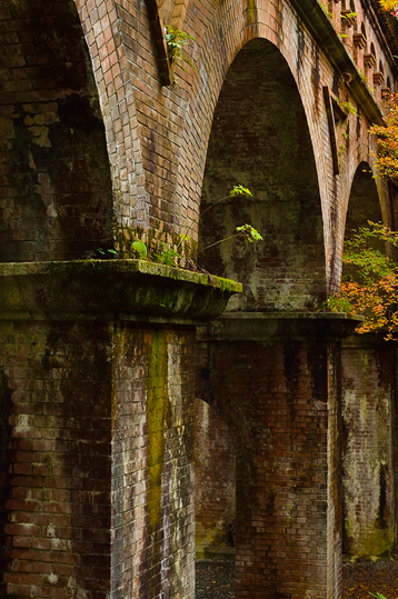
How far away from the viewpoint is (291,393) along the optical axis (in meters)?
10.4

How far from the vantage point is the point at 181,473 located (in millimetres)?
5869

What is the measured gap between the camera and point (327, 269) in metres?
10.8

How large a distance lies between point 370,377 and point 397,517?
4211 millimetres

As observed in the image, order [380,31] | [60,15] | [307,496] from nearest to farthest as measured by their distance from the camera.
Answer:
[60,15] < [307,496] < [380,31]

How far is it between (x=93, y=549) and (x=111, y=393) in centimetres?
87

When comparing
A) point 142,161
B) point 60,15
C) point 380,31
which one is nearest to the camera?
point 60,15

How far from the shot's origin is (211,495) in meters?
15.6

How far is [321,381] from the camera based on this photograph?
33.8 ft

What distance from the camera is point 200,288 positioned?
18.6 ft

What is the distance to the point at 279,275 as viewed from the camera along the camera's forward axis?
10784mm

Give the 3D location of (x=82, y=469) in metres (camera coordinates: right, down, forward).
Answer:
(-0.66, 0.97, 4.77)

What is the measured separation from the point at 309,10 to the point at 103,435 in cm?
691

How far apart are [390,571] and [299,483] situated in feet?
17.0

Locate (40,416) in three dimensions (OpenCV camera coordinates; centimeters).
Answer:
(-92, 68, 489)

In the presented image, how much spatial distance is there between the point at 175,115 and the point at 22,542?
9.77 feet

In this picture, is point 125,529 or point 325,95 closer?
point 125,529

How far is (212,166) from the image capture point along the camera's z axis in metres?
10.2

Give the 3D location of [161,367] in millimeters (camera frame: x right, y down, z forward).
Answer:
(-243, 445, 5493)

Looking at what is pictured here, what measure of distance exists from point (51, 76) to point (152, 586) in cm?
316

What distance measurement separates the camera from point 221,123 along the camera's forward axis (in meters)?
9.85

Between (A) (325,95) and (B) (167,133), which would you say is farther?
(A) (325,95)
